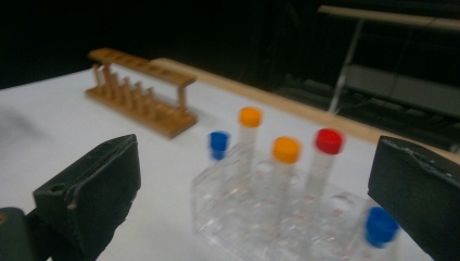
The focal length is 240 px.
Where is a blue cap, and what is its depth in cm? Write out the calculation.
Pixel: (219, 137)
Endpoints: (218, 132), (218, 160)
Size in the image = 160 - 132 = 28 px
Real size ≈ 2.2 cm
Distance = focal length · real size / size in the image = 240 · 2.2 / 28 = 18.9 cm
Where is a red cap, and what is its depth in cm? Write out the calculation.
Pixel: (330, 138)
Endpoints: (316, 141), (343, 141)
Size in the image = 343 - 316 = 27 px
Real size ≈ 1.9 cm
Distance = focal length · real size / size in the image = 240 · 1.9 / 27 = 16.9 cm
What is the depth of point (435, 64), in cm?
157.1
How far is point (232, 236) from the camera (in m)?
0.218
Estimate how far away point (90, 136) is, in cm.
37.1
